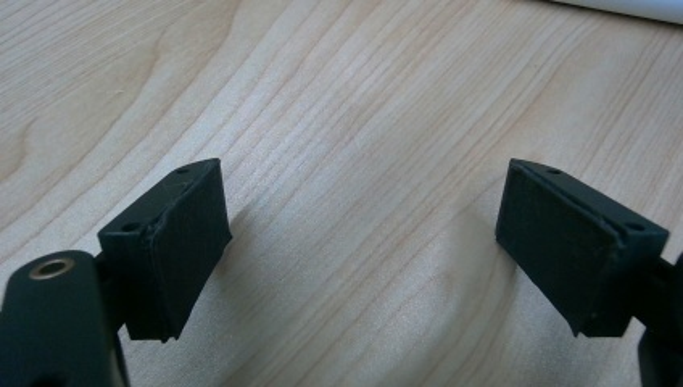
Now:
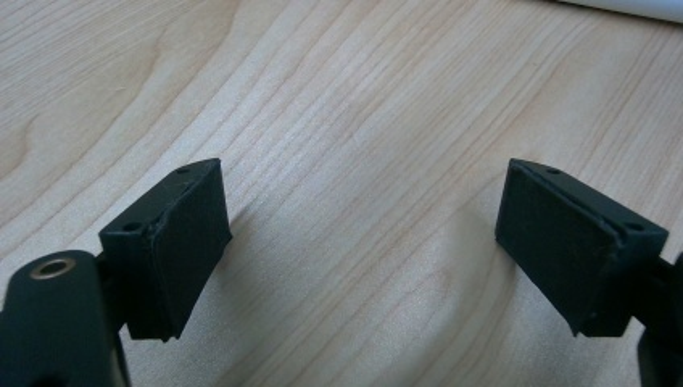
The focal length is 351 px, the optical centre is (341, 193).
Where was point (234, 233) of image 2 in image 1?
[234, 235]
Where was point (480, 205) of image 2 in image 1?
[482, 208]
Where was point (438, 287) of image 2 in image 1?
[440, 291]
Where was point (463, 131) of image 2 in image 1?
[464, 133]
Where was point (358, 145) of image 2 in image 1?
[359, 148]
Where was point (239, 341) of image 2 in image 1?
[240, 346]
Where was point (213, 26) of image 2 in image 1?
[212, 28]
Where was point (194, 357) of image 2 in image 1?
[194, 362]
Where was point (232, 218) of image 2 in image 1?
[233, 220]
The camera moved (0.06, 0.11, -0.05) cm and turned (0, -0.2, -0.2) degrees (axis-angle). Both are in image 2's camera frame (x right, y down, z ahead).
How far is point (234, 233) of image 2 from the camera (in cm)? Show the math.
In image 1: (234, 235)
Lens distortion: small
With the camera's turn undone = (234, 235) rotated by (0, 0.2, 0.2) degrees = (235, 235)
Disparity in y = 235 - 233 = 2 px, too small to triangulate
Estimated depth ≈ 10.2 cm
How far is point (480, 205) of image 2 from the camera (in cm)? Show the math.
In image 1: (482, 208)
Lens distortion: small
With the camera's turn undone = (482, 208) rotated by (0, 0.2, 0.2) degrees = (483, 209)
Disparity in y = 209 - 205 = 4 px, too small to triangulate
Estimated depth ≈ 10.6 cm
